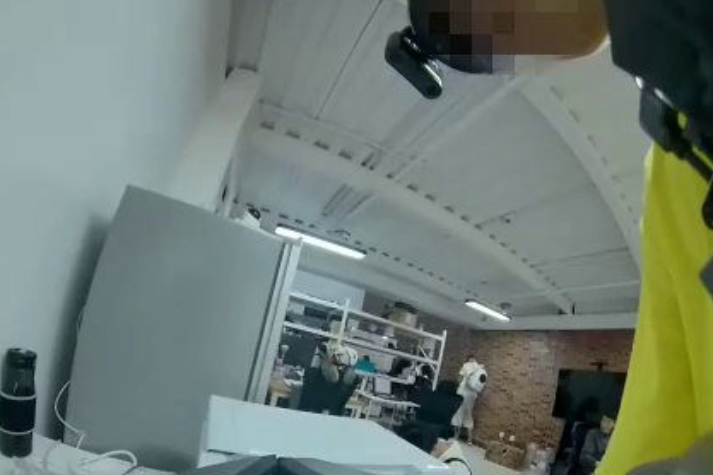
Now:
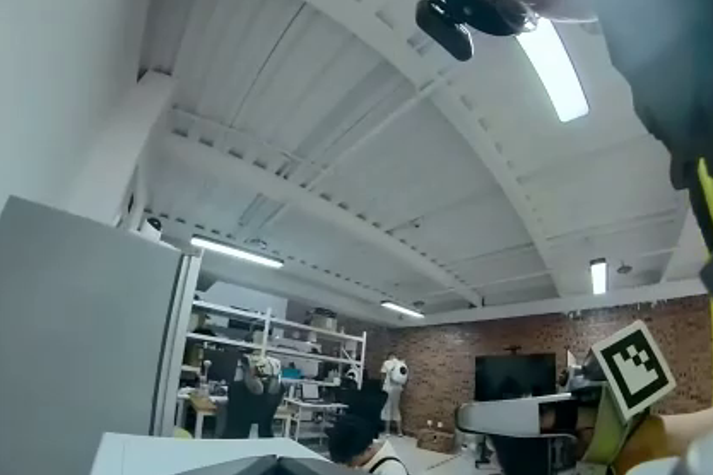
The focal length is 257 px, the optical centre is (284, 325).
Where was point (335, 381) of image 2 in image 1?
[409, 379]
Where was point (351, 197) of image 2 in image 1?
[439, 189]
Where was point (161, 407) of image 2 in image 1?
[256, 381]
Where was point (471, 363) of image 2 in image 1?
[553, 375]
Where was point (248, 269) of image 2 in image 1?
[330, 259]
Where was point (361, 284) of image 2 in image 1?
[445, 280]
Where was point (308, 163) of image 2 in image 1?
[395, 154]
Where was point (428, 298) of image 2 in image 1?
[515, 300]
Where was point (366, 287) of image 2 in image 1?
[450, 284]
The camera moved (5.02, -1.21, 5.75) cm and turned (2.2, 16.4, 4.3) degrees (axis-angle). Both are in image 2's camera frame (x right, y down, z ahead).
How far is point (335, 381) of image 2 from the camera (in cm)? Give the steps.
Match in image 1: (409, 379)
Lens distortion: too large to triangulate
Depth: about 410.5 cm
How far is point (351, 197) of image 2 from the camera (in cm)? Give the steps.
Match in image 1: (439, 189)
Lens distortion: too large to triangulate
Depth: about 238.3 cm
